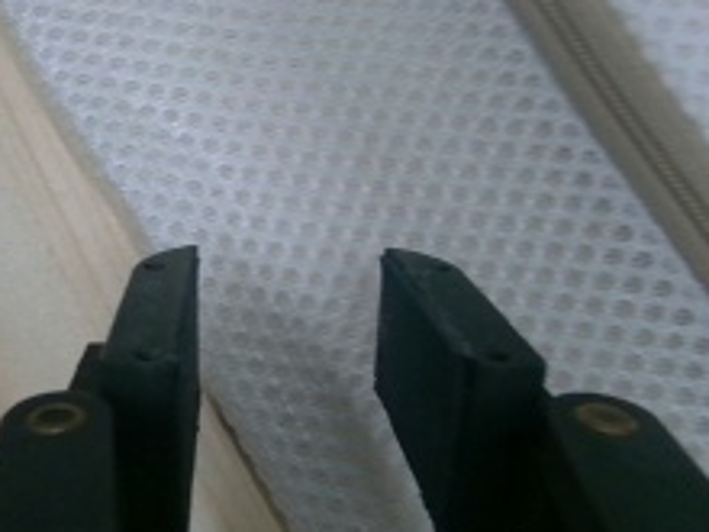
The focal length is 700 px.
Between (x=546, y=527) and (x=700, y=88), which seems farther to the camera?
(x=700, y=88)

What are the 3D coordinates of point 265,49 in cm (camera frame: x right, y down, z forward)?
(-1.6, -3.8, 12.2)

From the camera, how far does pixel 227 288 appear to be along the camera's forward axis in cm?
11.8

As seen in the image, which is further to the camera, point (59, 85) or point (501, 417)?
point (59, 85)

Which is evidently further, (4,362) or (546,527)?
(4,362)

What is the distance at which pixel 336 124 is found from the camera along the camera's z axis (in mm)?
121

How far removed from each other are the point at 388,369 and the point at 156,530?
1.48 inches

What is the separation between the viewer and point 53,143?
0.387 ft

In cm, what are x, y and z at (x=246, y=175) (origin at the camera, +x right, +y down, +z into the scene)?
(-1.9, -1.6, 12.0)

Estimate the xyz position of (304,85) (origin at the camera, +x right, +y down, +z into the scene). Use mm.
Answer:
(-9, -31, 121)

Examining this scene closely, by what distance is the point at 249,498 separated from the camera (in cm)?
11.5

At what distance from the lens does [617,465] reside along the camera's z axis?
0.066 m

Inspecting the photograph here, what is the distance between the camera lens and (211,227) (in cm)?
11.9

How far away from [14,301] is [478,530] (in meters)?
0.084

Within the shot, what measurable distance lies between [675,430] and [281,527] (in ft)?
0.212

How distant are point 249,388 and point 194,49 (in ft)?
0.197

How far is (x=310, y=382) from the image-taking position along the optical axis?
0.118 meters

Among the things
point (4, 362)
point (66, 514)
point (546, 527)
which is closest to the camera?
point (66, 514)

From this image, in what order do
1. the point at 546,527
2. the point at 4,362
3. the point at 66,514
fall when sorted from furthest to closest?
the point at 4,362
the point at 546,527
the point at 66,514

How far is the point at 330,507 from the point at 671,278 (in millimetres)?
66

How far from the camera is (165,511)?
0.235ft

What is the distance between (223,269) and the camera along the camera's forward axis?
0.118 m
